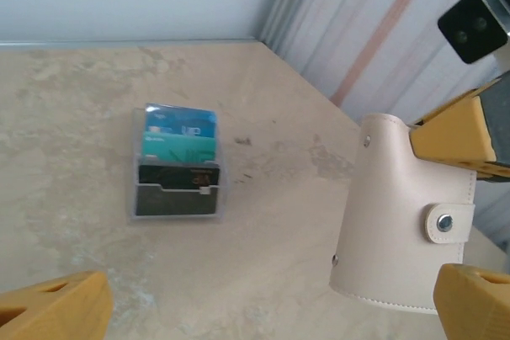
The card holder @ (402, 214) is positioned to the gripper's right.
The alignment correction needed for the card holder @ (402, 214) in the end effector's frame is 7.3 cm right and 3.1 cm down.
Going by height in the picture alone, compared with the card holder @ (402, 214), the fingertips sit lower.
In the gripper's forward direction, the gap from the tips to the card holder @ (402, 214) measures 7.8 cm.
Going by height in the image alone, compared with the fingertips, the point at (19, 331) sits lower.
